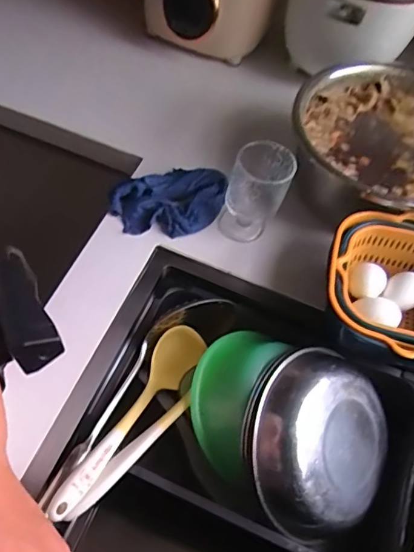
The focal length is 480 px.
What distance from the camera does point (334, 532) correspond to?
498 millimetres

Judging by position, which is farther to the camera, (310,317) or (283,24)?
(283,24)

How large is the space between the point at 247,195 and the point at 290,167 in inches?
2.27

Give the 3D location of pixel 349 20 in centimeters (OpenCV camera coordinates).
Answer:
(18.8, -34.6, 76.6)

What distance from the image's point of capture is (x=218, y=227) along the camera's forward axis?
68.8cm

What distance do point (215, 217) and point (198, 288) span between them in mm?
98

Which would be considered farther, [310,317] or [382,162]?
[382,162]

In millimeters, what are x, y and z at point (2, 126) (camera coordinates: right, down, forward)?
(-340, -240, 791)

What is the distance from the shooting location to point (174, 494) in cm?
47.3

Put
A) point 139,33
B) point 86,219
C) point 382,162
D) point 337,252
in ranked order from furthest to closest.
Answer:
point 139,33 → point 86,219 → point 382,162 → point 337,252

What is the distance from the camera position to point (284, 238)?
669mm

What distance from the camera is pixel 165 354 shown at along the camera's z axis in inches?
24.59

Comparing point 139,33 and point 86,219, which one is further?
point 139,33

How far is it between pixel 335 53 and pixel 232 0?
18.0 cm

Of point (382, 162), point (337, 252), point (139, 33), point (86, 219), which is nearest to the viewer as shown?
point (337, 252)

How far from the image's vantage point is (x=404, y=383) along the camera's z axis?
1.961 feet

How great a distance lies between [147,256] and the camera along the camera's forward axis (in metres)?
0.641

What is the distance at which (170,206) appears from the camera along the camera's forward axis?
2.135 feet

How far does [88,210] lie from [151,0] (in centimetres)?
37.0

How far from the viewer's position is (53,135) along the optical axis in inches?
29.54

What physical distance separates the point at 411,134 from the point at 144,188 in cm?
36.2

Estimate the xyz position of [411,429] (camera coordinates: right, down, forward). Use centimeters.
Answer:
(23.0, 18.0, 57.3)

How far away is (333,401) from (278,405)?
58mm
